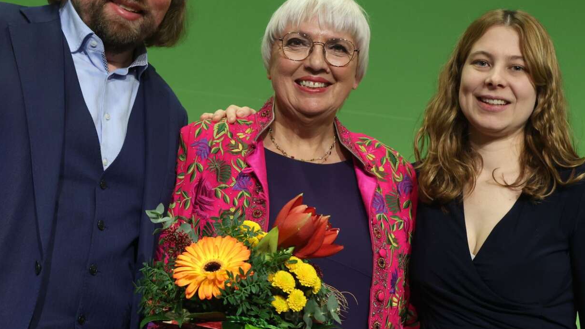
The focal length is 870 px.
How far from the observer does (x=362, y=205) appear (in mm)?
2064

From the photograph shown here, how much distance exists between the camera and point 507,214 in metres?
1.99

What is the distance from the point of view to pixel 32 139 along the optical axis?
5.43 ft

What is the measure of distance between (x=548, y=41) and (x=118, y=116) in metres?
1.03

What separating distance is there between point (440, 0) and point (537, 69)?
1.47m

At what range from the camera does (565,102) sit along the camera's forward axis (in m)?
2.10

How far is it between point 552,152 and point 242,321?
3.05 feet

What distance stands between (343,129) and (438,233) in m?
0.36

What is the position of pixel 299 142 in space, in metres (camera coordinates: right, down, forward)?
(0.02, -0.06, 2.14)

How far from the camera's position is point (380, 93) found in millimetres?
3377

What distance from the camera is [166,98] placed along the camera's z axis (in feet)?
6.60

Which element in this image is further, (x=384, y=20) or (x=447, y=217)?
(x=384, y=20)

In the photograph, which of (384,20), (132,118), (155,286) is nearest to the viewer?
(155,286)

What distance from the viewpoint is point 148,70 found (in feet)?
6.69

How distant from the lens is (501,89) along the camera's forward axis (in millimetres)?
2053

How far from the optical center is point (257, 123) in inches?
82.2

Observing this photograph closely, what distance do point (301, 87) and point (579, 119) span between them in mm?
1792

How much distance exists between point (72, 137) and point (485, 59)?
39.2 inches

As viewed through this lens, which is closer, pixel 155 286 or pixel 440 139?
pixel 155 286

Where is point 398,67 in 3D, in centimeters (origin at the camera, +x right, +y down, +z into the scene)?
(42, -38, 340)

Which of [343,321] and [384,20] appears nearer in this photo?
[343,321]

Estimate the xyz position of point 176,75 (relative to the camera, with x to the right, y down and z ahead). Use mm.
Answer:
(-426, -327, 3173)

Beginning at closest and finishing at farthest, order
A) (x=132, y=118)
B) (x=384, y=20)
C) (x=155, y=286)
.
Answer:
1. (x=155, y=286)
2. (x=132, y=118)
3. (x=384, y=20)
